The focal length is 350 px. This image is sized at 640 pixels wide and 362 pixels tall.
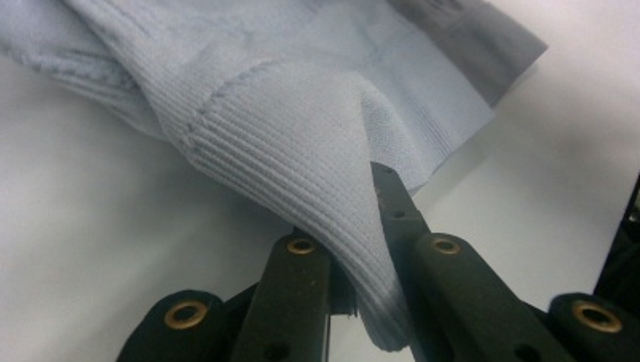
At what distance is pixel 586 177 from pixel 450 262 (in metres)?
0.213

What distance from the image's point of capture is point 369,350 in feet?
0.463

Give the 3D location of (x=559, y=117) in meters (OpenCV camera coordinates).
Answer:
(0.170, -0.045, 0.244)

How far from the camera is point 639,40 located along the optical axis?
1.077ft

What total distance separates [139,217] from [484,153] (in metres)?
0.189

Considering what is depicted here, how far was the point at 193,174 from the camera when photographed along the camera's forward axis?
157 millimetres

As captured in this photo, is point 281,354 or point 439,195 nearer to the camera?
point 281,354

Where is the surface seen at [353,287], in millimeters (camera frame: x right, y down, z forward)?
(7, 24, 77)

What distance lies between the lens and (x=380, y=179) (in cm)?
11.3

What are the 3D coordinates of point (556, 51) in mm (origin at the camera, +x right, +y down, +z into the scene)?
(195, -107, 283)

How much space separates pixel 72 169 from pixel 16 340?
0.214 ft

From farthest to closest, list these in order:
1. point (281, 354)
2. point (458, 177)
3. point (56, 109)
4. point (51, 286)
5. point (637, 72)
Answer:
1. point (637, 72)
2. point (458, 177)
3. point (56, 109)
4. point (51, 286)
5. point (281, 354)

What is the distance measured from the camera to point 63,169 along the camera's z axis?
0.143m

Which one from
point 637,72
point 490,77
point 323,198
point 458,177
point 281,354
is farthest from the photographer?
point 637,72

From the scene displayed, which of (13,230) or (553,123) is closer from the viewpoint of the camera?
(13,230)

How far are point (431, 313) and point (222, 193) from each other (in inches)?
4.44

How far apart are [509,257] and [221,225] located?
0.146m

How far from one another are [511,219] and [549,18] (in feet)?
0.737

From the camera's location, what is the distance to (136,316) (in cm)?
12.7

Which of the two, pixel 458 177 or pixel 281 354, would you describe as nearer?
pixel 281 354

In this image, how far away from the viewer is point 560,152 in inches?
8.94

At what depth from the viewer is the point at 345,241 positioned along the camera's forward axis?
0.249 feet

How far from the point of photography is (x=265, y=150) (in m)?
0.081
